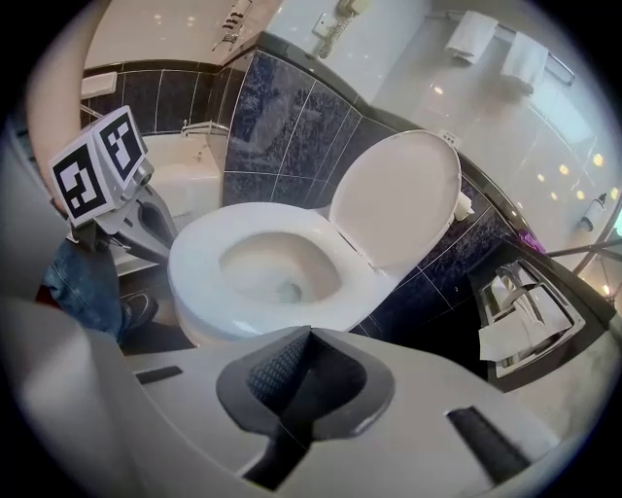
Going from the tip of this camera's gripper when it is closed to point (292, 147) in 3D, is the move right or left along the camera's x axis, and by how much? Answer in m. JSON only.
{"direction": "left", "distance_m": 0.074}

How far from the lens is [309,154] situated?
60.0 cm

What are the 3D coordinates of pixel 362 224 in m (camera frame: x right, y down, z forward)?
(0.169, -0.100, 0.464)

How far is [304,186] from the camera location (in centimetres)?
75.4

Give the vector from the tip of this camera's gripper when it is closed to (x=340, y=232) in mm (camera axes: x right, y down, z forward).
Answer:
(105, -126, 381)

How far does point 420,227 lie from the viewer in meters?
0.361

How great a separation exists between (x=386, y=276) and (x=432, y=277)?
0.297 metres

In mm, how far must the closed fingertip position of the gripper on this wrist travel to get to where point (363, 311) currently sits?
280

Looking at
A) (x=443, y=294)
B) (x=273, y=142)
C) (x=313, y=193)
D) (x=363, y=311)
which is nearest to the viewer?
(x=363, y=311)

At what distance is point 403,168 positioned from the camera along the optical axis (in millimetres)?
367

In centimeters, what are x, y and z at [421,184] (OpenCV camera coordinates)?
(31.9, -20.5, 34.5)

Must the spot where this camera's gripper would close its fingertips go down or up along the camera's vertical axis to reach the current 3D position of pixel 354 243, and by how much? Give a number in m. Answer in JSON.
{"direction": "up", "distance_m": 0.089}

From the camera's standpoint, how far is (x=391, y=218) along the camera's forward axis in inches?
16.15

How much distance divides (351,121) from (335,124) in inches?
3.98

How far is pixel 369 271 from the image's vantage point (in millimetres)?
431

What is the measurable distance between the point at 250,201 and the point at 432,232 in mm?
702

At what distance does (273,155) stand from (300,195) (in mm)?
309

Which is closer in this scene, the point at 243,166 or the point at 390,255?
the point at 390,255

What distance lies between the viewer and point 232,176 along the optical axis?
477 millimetres

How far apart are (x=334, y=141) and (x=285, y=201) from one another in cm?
40.0

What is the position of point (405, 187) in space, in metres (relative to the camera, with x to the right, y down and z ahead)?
(0.282, -0.202, 0.373)

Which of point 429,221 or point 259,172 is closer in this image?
point 429,221

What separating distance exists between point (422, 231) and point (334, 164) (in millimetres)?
614

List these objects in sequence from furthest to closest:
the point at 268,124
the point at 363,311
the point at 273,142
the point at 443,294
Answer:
the point at 443,294 > the point at 273,142 > the point at 268,124 > the point at 363,311

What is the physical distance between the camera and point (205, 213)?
1.765ft

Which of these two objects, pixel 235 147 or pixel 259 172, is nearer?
pixel 235 147

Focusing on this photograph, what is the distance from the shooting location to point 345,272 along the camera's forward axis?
39.9cm
